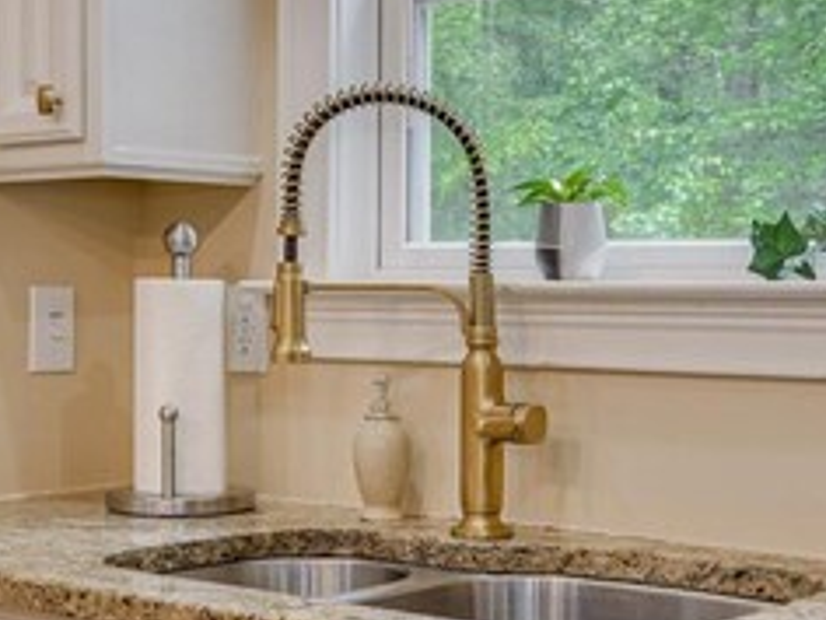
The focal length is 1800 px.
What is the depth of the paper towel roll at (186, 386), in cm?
237.9
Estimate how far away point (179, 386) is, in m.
2.355
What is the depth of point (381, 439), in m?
2.285
